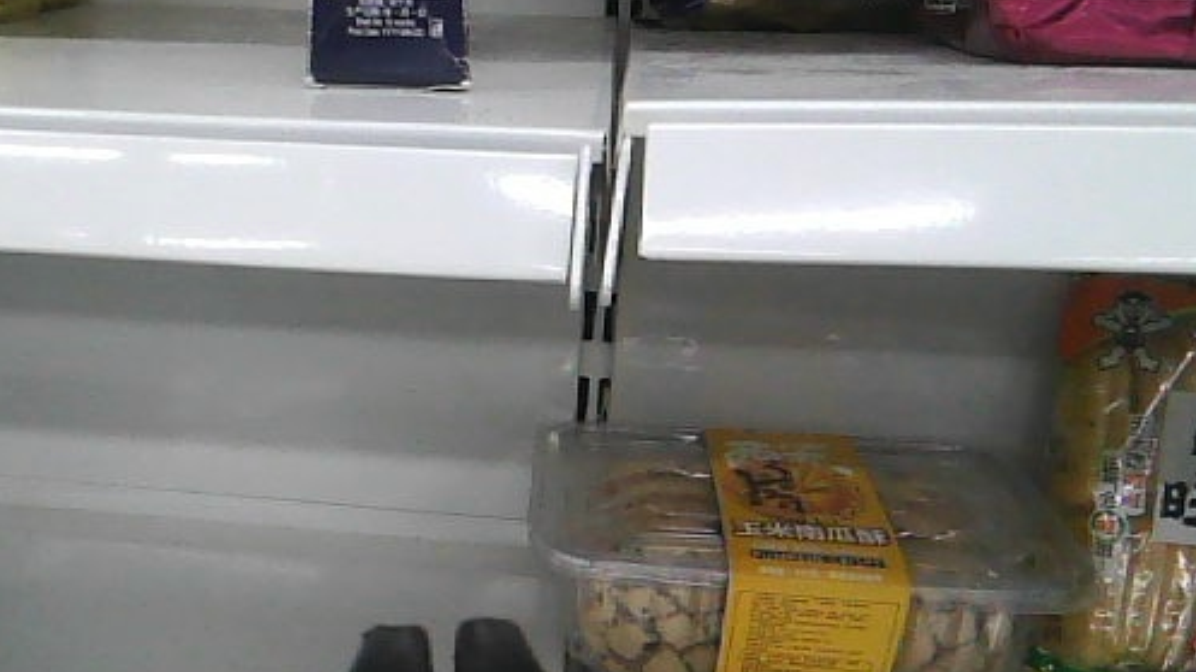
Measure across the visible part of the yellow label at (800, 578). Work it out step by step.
True size ≈ 7.2 cm
Edges: (729, 579), (907, 578)
Size in pixels = sqrt((907 - 729)^2 + (579 - 578)^2) = 178 px
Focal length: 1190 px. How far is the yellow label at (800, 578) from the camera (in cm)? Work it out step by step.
Depth = focal length * true size / size in pixels = 1190 * 7.2 / 178 = 48.1 cm
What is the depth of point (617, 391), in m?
0.655
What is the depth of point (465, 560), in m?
0.688
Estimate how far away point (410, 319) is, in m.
0.659
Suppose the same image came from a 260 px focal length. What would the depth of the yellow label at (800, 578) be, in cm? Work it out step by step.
Depth = focal length * true size / size in pixels = 260 * 7.2 / 178 = 10.5 cm
